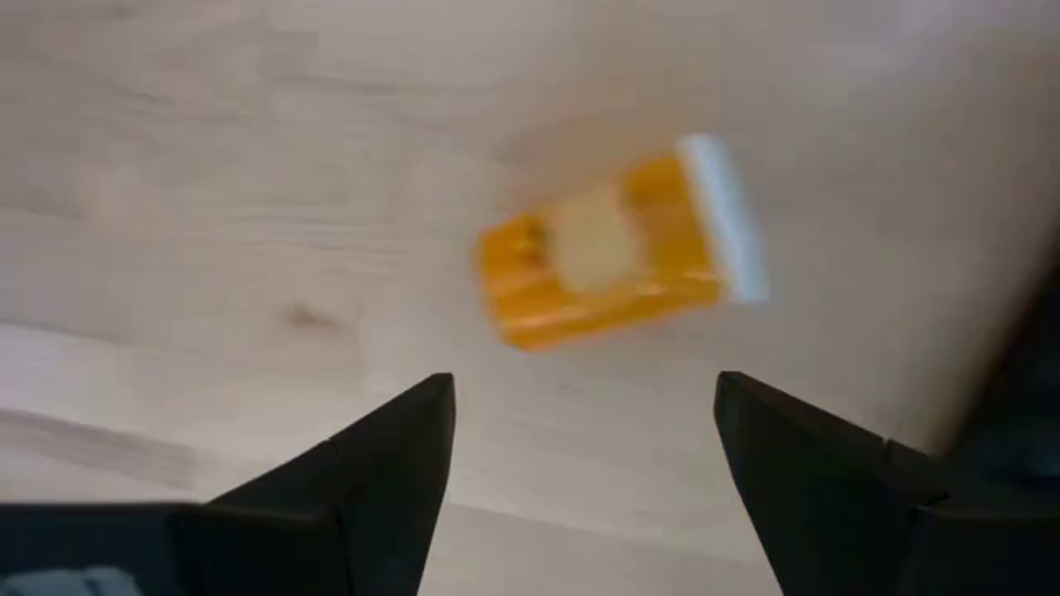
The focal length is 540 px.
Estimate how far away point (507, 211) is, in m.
0.17
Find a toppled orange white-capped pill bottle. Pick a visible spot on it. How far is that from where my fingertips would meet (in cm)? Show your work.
Where the fingertips would meet: at (584, 390), depth ≈ 10.9 cm
Toppled orange white-capped pill bottle: at (638, 250), depth ≈ 12.5 cm
Forward = object depth - fingertip depth = 12.5 - 10.9 = 1.6 cm
Right of the fingertips ≈ 1.4 cm
Down from the fingertips ≈ -3.0 cm
Distance = sqrt(forward^2 + right^2 + down^2) = sqrt(1.6^2 + 1.4^2 + (-3.0)^2) = 3.7 cm
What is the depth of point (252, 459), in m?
0.23
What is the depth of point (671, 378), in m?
0.19
